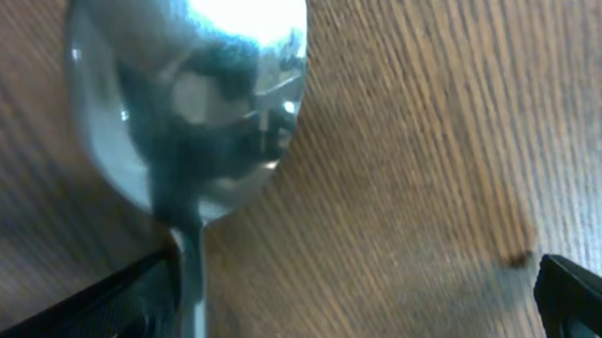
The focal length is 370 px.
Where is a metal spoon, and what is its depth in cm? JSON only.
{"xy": [188, 14], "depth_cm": 6.8}
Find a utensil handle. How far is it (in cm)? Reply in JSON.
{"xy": [192, 307], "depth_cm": 10.1}
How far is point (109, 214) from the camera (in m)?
0.090
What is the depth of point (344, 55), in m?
0.077
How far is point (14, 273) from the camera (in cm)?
9.7
